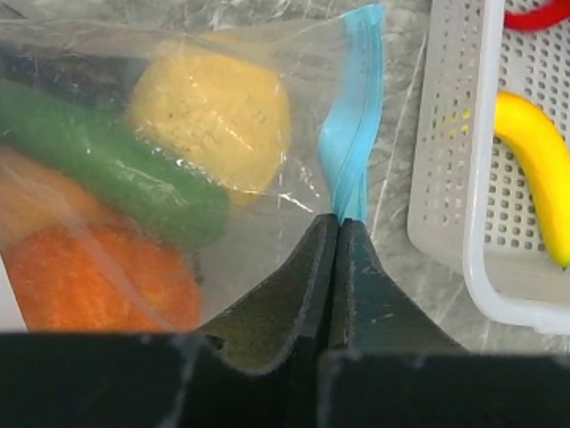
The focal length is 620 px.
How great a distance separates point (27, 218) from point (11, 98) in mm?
42

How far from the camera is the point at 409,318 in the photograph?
0.087m

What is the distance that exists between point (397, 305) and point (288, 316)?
0.017 metres

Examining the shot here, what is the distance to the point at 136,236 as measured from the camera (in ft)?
0.786

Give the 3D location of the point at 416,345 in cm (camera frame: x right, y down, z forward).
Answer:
(1.7, 1.6, 7.8)

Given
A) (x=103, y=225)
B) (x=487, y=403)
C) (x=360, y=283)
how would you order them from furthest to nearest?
(x=103, y=225)
(x=360, y=283)
(x=487, y=403)

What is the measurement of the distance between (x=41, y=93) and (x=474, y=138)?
206 mm

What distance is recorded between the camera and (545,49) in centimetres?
48.4

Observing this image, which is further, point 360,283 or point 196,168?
point 196,168

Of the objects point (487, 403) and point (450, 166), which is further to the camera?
point (450, 166)

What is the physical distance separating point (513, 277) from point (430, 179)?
0.103 metres

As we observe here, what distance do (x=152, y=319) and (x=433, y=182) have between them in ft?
0.676

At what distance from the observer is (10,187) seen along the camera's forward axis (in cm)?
22.6

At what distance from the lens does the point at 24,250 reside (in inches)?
8.98

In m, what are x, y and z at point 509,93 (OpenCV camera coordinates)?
(0.163, -0.087, 0.428)

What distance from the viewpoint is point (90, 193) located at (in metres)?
0.237

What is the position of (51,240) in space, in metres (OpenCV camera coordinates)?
(-0.081, 0.009, 0.231)

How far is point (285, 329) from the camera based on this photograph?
84 millimetres

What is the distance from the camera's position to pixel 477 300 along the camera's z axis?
1.040 ft

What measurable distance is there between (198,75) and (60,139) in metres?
0.061

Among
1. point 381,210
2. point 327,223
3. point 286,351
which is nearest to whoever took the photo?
point 286,351

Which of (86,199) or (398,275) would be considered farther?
(398,275)

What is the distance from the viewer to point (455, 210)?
33.2cm
